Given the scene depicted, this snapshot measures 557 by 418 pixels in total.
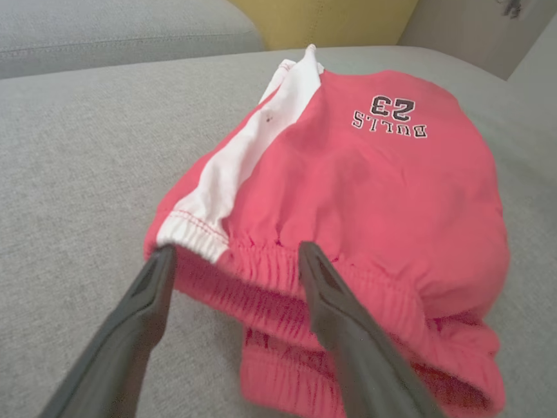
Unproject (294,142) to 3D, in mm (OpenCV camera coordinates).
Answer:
(9, -40, 195)

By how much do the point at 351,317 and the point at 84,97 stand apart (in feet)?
0.832

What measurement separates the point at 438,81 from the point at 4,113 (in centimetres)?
48.1

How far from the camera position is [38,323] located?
0.112m

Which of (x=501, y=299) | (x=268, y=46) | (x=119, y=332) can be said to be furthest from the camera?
(x=268, y=46)

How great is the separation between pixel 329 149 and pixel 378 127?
68 mm

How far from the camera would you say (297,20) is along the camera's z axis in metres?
0.596

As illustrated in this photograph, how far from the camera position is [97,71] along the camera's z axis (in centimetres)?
27.0

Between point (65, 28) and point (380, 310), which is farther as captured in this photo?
point (65, 28)

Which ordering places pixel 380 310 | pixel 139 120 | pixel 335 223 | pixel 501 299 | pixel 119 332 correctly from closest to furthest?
pixel 119 332, pixel 380 310, pixel 335 223, pixel 501 299, pixel 139 120

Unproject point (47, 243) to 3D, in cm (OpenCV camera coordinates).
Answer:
(-11.0, 1.6, 13.6)

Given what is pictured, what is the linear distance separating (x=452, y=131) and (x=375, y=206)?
0.441 ft

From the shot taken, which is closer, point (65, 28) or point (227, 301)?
point (227, 301)

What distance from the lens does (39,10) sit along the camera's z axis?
38.2 cm

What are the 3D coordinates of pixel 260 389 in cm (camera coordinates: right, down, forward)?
(-0.6, 6.6, 11.1)

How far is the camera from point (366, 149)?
23.2cm

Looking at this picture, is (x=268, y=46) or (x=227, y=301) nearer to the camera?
(x=227, y=301)

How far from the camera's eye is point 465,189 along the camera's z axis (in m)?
0.212

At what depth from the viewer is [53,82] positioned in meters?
0.240

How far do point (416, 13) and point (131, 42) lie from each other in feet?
2.048

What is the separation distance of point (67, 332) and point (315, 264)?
0.338 ft

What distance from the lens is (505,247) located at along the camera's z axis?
17.2 centimetres

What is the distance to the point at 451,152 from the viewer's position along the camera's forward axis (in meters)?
0.245
